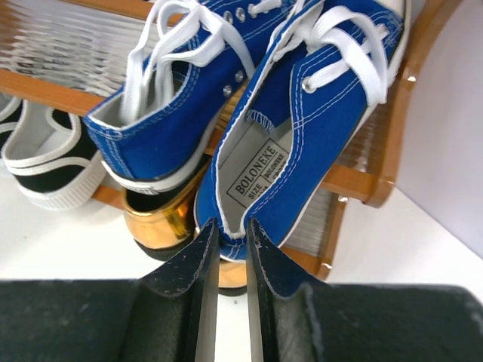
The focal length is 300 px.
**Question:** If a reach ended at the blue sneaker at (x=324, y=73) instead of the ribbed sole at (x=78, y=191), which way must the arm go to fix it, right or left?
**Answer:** Left.

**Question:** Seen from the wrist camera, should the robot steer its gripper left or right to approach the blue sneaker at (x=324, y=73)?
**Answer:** Right.

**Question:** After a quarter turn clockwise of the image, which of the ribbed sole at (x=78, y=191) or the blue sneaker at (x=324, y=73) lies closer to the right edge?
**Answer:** The blue sneaker.

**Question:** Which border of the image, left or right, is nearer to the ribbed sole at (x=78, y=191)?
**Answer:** Left.

